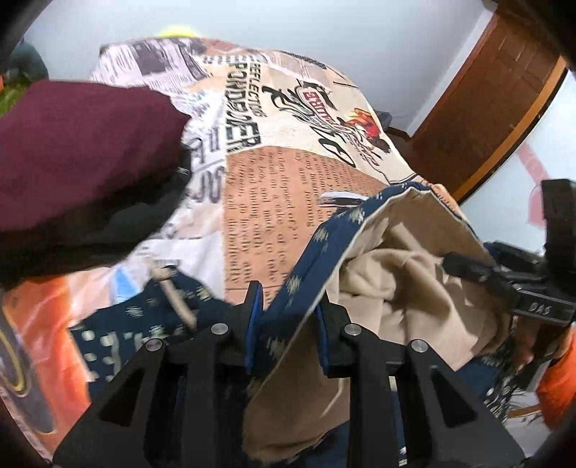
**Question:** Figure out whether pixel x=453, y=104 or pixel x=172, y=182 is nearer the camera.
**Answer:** pixel x=172, y=182

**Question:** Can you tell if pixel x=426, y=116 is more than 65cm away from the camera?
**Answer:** yes

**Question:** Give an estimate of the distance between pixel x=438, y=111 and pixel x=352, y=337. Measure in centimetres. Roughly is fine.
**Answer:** 227cm

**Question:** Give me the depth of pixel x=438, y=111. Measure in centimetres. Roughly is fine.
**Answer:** 147cm

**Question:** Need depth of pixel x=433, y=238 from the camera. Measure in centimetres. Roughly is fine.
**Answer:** 15cm

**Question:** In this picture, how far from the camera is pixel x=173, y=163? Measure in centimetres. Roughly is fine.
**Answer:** 17cm

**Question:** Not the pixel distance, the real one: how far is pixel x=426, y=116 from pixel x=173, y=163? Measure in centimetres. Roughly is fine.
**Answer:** 229cm

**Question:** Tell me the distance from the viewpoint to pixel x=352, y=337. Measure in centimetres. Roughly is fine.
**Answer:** 7cm

